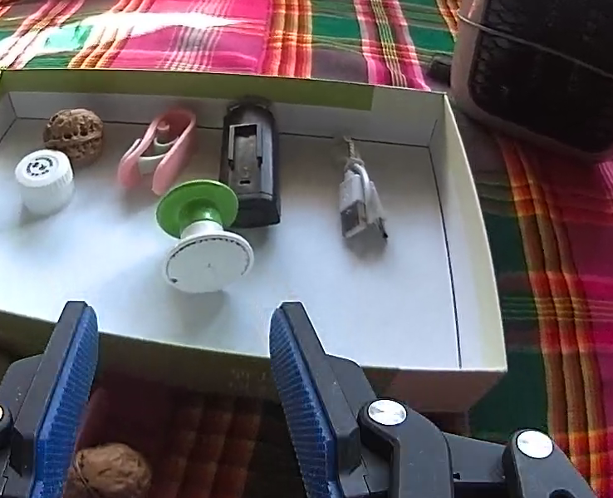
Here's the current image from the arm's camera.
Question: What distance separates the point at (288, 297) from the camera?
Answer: 0.20 meters

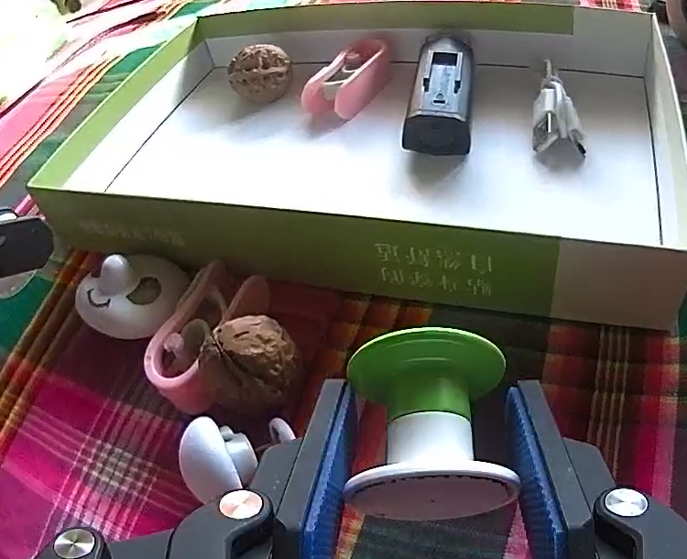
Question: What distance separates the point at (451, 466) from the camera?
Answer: 0.09 meters

